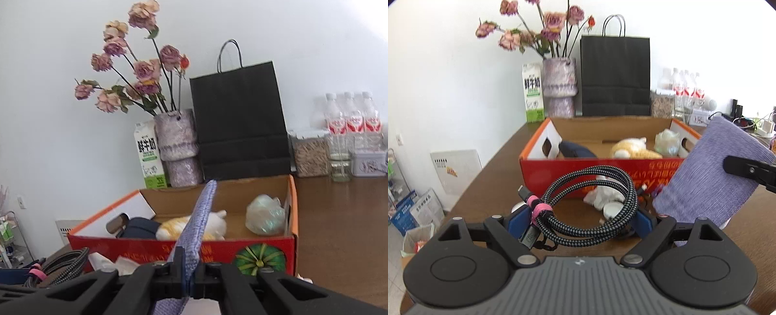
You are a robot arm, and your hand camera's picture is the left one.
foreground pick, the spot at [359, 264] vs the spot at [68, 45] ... spot at [359, 264]
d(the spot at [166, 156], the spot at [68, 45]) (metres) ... 0.759
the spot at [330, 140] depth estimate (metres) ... 0.570
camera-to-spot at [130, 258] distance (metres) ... 0.282
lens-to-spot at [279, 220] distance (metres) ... 0.344
